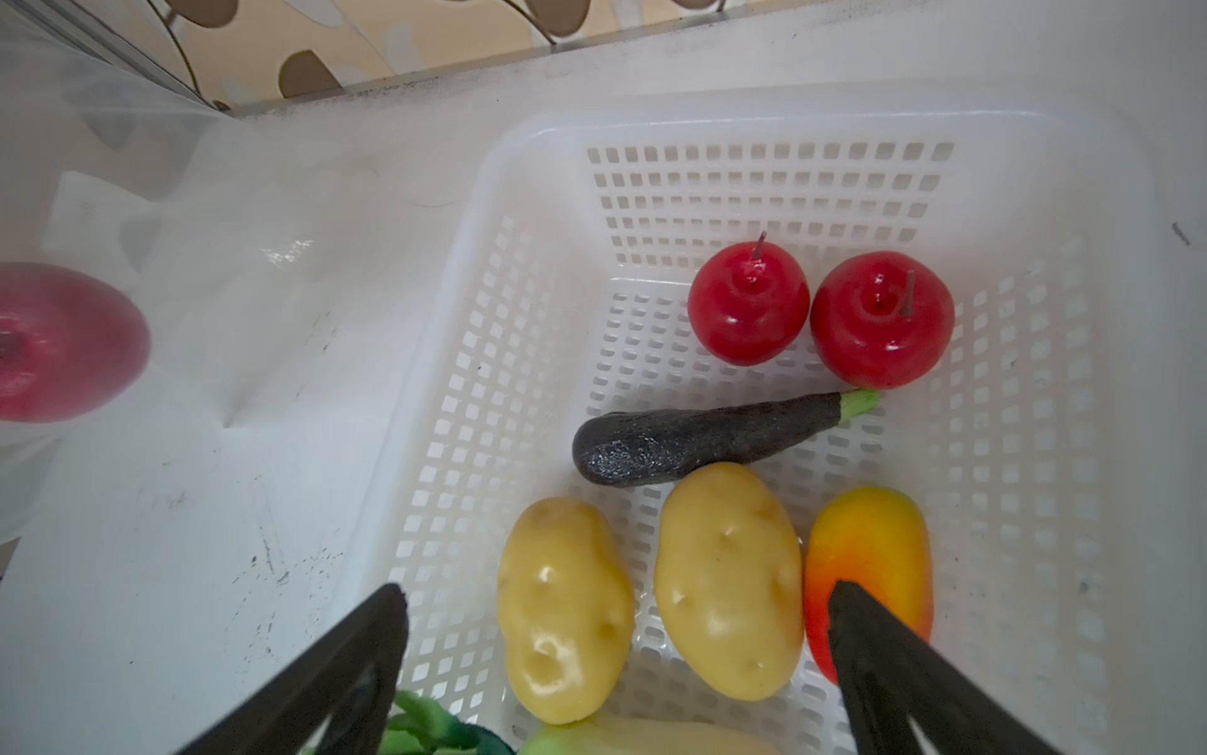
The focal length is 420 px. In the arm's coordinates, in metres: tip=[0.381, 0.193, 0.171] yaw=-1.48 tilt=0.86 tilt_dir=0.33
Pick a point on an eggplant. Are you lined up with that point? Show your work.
Eggplant: pixel (630, 449)
Going straight down, the gripper lands at: (677, 572)
Offset right in the image ≈ -0.022 m
Offset up in the image ≈ 0.054 m
Image right, in the arm's axes = (cos(yaw), sin(yaw)) = (cos(-1.48), sin(-1.48)) = (0.091, -0.996)
Image up, in the arm's axes = (-sin(yaw), cos(yaw)) = (0.996, 0.091)
Move = offset right * image right + offset up * image up = -0.022 * (0.091, -0.996) + 0.054 * (0.996, 0.091) = (0.052, 0.027) m
Target = tip + move = (0.381, 0.193) + (0.052, 0.027) = (0.433, 0.220) m
Length of the move = sqrt(0.052^2 + 0.027^2) = 0.059 m
Lined up (within 0.02 m)? 0.059 >= 0.02, so no
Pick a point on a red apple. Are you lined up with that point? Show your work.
Red apple: pixel (882, 323)
Going straight down, the gripper lands at: (677, 572)
Offset right in the image ≈ 0.099 m
Offset up in the image ≈ 0.098 m
Image right, in the arm's axes = (cos(yaw), sin(yaw)) = (cos(-1.48), sin(-1.48)) = (0.091, -0.996)
Image up, in the arm's axes = (-sin(yaw), cos(yaw)) = (0.996, 0.091)
Move = offset right * image right + offset up * image up = 0.099 * (0.091, -0.996) + 0.098 * (0.996, 0.091) = (0.107, -0.090) m
Target = tip + move = (0.381, 0.193) + (0.107, -0.090) = (0.488, 0.103) m
Length of the move = sqrt(0.107^2 + (-0.090)^2) = 0.140 m
Lined up (within 0.02 m)? 0.140 >= 0.02, so no
